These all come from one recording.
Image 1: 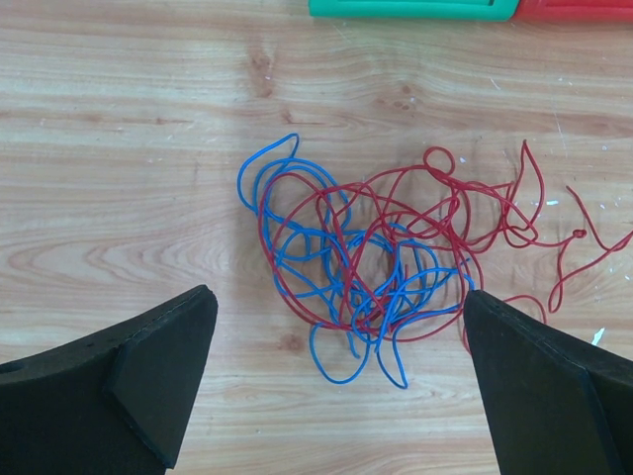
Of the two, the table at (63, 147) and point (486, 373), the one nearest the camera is point (486, 373).
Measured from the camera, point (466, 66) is 27.4 cm away.
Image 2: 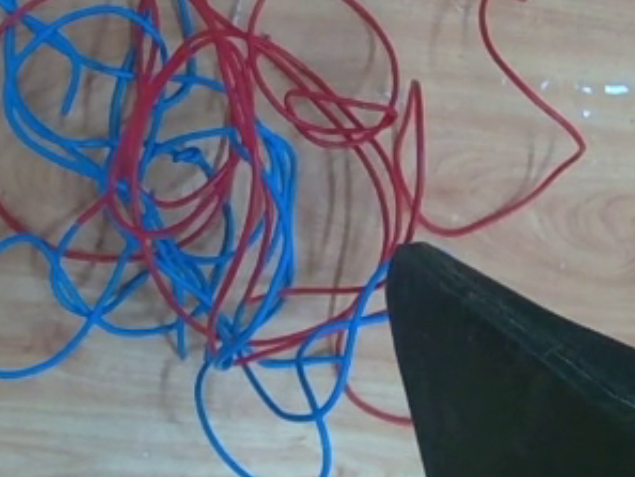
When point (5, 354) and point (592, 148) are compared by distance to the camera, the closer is point (5, 354).
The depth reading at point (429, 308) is 13.8 cm.
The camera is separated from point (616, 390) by 9.6 cm.
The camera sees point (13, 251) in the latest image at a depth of 25.3 cm.
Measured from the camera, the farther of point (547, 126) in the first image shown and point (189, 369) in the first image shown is point (547, 126) in the first image shown.
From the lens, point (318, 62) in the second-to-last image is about 26.7 cm away.
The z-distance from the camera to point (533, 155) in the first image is 27.9 cm.
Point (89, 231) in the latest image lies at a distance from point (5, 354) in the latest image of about 4.2 cm.
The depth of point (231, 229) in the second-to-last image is 26.7 cm.
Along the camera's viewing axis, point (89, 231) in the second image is 26.1 cm out.
